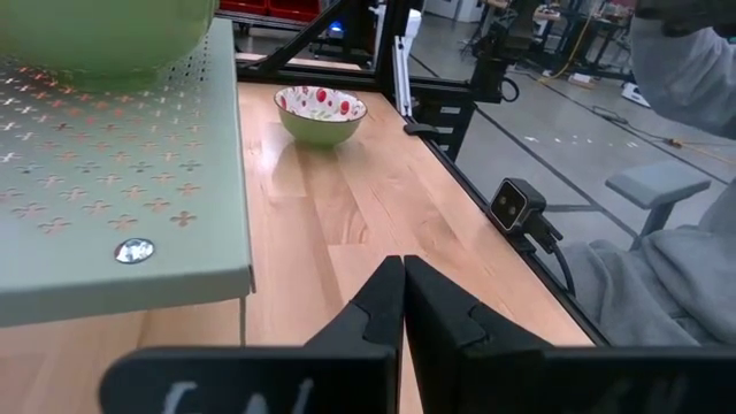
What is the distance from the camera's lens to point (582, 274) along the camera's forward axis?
651 mm

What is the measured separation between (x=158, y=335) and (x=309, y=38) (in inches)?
22.45

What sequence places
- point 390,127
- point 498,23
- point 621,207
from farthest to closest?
1. point 621,207
2. point 498,23
3. point 390,127

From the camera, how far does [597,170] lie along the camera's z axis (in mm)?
2829

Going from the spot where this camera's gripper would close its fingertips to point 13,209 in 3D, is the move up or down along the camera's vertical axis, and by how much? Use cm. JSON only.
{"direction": "up", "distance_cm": 1.9}

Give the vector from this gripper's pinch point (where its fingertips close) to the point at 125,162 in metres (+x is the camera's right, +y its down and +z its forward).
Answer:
(-0.095, -0.036, 0.018)

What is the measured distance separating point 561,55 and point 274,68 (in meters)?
4.975

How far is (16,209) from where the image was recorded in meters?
0.100

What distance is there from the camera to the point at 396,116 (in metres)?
0.651

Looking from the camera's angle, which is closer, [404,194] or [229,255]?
[229,255]

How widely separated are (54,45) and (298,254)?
8.62 inches

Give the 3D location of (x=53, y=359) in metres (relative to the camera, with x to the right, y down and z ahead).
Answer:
(-0.184, 0.086, 0.214)

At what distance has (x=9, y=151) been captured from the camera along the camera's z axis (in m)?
0.124

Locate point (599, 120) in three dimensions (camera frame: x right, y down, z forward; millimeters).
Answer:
(2482, -988, 4017)

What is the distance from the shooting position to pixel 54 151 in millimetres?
128

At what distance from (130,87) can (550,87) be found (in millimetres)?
5247

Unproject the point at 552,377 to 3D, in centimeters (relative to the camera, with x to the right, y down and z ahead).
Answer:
(1.7, 1.6, 3.5)

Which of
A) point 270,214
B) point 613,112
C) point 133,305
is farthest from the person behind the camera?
point 613,112

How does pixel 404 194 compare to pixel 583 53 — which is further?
pixel 583 53

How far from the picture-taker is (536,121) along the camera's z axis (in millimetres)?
3557

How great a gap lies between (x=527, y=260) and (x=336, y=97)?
337 mm

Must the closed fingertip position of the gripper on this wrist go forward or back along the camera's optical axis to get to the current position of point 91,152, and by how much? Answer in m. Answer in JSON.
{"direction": "forward", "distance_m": 0.020}

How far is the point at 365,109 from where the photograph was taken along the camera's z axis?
49.2 centimetres

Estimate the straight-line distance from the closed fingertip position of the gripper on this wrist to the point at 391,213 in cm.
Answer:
29.7

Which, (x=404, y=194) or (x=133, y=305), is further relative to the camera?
(x=404, y=194)

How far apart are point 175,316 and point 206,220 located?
17.7cm

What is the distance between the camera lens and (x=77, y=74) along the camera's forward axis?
0.164m
